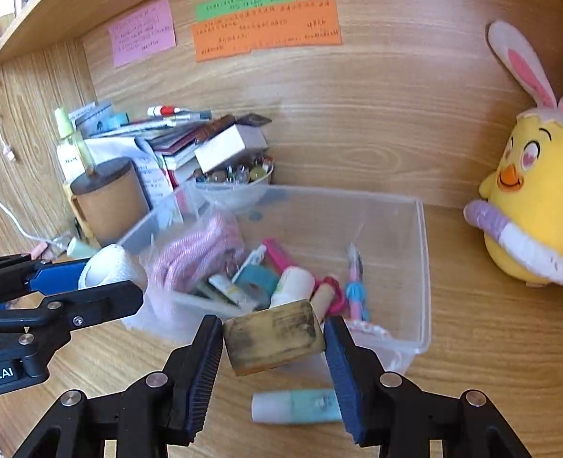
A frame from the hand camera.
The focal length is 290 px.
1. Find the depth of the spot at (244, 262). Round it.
30 centimeters
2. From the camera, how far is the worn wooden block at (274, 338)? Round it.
11 centimeters
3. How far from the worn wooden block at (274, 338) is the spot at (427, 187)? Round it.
34 centimeters
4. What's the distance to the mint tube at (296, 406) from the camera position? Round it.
17 centimeters
